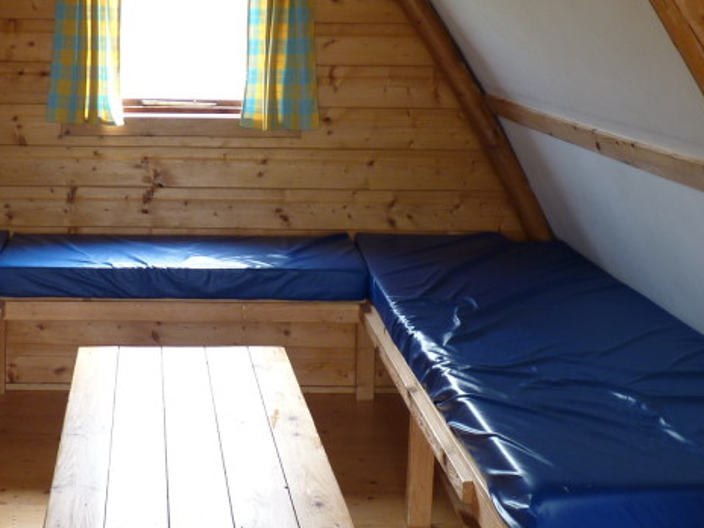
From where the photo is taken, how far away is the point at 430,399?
10.3 ft

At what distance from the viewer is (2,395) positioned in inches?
174

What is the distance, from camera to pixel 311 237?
183 inches

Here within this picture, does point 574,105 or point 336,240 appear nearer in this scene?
point 574,105

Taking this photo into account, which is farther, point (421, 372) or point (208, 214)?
point (208, 214)

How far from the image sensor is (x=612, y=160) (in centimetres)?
343

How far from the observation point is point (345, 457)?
4048 millimetres

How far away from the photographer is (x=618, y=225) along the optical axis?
12.5 ft

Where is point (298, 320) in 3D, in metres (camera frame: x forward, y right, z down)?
(4.24, -0.20, 0.21)

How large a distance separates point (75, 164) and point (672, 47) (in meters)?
2.56

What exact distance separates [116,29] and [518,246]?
5.79 feet

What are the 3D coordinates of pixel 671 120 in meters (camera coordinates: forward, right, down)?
(2.91, 0.76, -0.34)

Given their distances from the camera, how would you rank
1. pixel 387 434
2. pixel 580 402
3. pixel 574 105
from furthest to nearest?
pixel 387 434 → pixel 574 105 → pixel 580 402

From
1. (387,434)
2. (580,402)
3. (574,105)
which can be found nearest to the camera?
(580,402)

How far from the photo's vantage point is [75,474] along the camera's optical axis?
2.53 meters

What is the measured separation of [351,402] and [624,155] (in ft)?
5.70

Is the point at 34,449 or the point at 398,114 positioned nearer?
the point at 34,449

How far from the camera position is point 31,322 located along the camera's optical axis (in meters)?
4.32

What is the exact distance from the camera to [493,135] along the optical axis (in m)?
4.52

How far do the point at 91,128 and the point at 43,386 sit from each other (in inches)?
41.7

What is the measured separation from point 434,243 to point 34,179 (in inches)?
63.3

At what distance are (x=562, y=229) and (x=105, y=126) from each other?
1.82 m

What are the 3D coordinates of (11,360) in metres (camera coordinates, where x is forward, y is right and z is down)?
(4.45, -1.36, 0.39)
